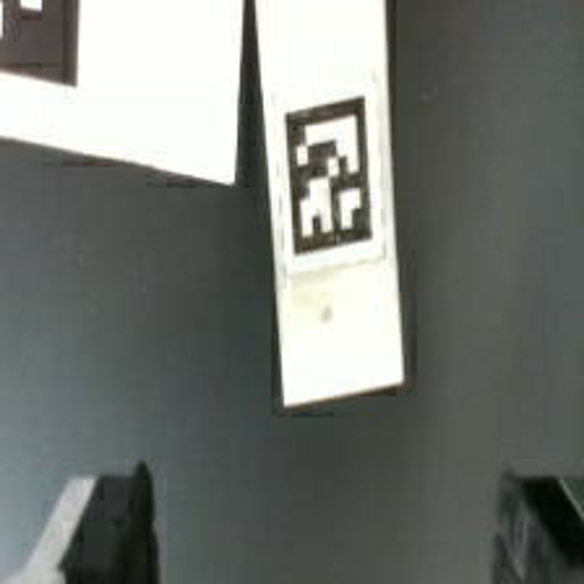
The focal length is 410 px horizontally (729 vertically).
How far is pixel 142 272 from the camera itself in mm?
132

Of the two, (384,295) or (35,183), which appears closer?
(384,295)

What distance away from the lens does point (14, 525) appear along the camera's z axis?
0.451ft

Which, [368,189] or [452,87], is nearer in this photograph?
[368,189]

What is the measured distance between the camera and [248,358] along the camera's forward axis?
134 mm

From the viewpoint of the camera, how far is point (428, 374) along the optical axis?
0.444 feet

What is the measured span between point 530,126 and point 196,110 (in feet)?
0.34

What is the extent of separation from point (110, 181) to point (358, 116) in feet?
0.26

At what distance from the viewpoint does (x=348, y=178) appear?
0.333 feet

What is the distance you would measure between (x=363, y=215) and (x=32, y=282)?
0.347ft

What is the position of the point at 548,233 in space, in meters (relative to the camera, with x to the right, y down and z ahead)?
(0.081, -0.010, 0.133)

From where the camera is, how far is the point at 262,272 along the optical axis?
13.3cm

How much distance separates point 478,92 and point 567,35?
0.03m

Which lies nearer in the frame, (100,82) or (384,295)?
(384,295)

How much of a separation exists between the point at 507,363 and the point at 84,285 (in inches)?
5.41

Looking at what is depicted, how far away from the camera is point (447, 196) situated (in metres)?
0.13

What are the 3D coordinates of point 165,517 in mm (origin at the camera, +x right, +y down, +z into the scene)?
(-44, 43, 138)

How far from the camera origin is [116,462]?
0.14m

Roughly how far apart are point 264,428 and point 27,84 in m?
0.10

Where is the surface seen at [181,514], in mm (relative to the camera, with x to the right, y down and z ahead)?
(-38, 43, 138)

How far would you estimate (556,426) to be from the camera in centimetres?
13.7
